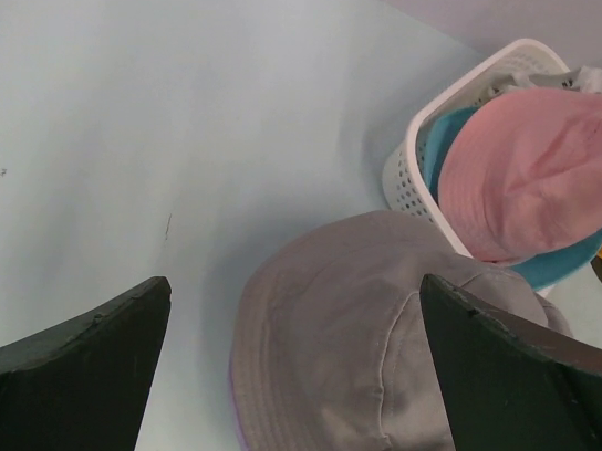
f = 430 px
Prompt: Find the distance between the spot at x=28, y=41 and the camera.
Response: Looks like 39.6cm.

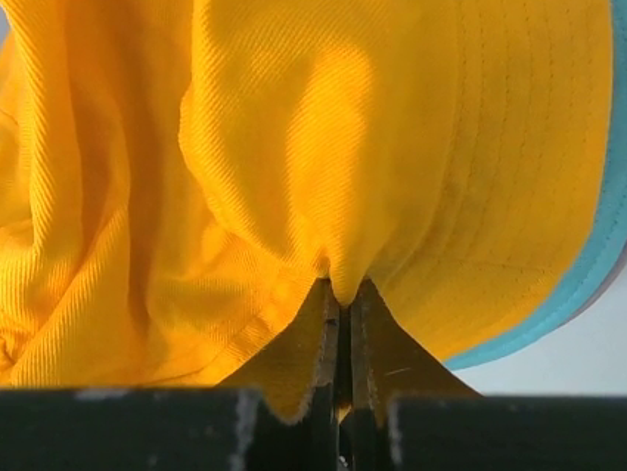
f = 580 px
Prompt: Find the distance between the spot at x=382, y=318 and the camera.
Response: Looks like 11.2cm.

